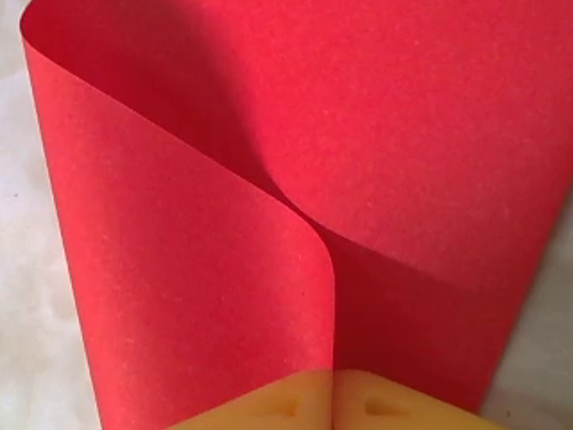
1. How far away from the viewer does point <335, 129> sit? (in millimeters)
Estimated at 97 millimeters.
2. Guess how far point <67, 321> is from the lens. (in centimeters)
Depth: 13.2 centimeters.
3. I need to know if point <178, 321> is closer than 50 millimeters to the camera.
No
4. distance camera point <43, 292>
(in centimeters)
I'd say 13.6 centimeters.
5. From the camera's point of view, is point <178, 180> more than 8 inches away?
No
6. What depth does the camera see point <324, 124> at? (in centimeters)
The camera is 9.8 centimeters from point <324, 124>.
